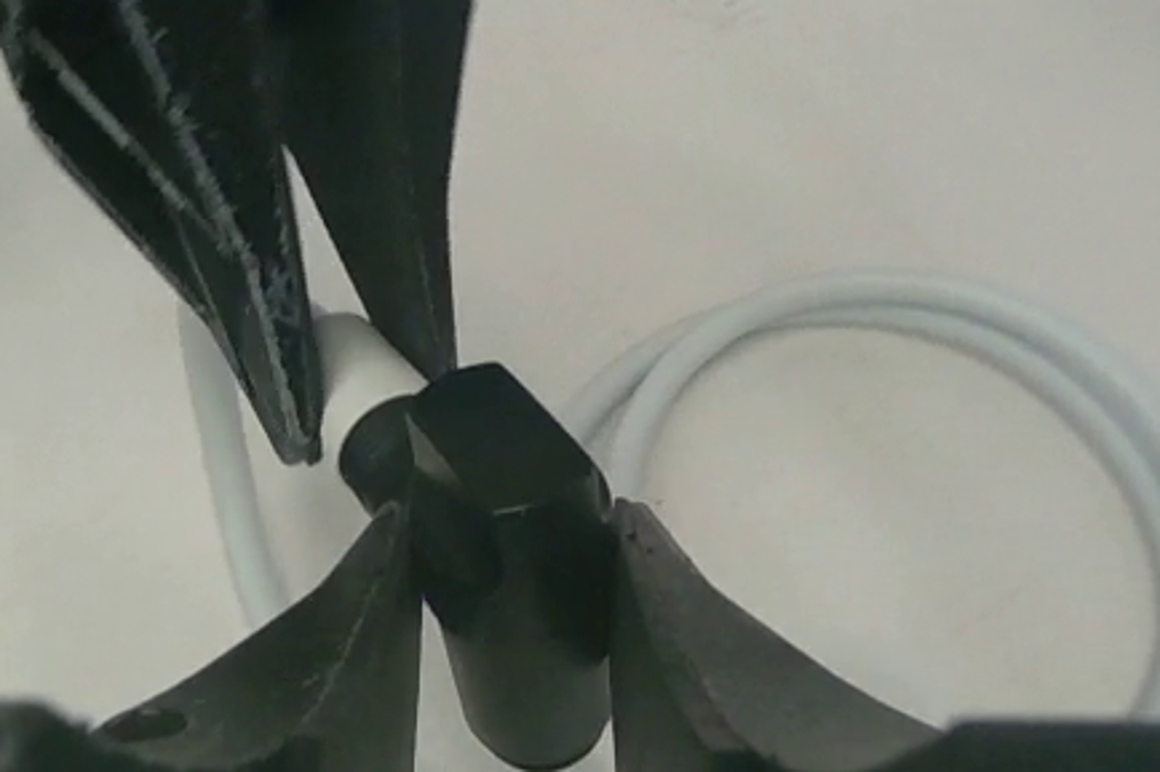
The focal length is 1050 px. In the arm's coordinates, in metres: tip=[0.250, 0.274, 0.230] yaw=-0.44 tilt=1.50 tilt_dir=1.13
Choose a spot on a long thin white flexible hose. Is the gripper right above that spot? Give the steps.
Long thin white flexible hose: pixel (1123, 418)
Where the gripper would land: (520, 527)
Offset right in the picture ≈ 0.224 m
Offset up in the picture ≈ 0.154 m
Picture right, in the arm's axes = (cos(yaw), sin(yaw)) = (cos(-0.44), sin(-0.44)) = (0.905, -0.426)
Picture up, in the arm's axes = (-sin(yaw), cos(yaw)) = (0.426, 0.905)
Move = offset right × picture right + offset up × picture up = 0.224 × (0.905, -0.426) + 0.154 × (0.426, 0.905) = (0.268, 0.044) m
New position = tip + move = (0.250, 0.274) + (0.268, 0.044) = (0.518, 0.318) m
Distance to move = √(0.268² + 0.044²) = 0.272 m
Lined up (within 0.02 m)? 0.272 ≥ 0.02, so no
